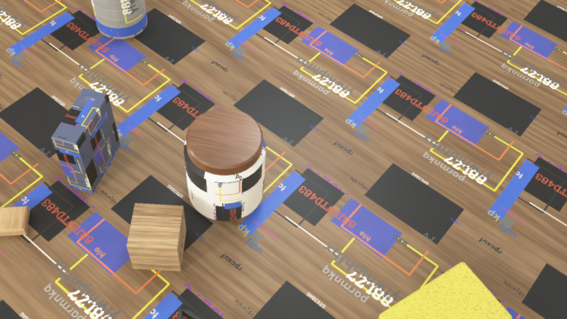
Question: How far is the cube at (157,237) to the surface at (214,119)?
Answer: 129 mm.

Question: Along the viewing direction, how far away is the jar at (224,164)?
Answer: 619 mm.

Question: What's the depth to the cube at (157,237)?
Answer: 627 mm.

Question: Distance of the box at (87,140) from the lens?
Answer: 656 mm.

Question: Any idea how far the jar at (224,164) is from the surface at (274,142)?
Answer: 154 mm.

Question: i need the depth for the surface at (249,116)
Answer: 655 mm.

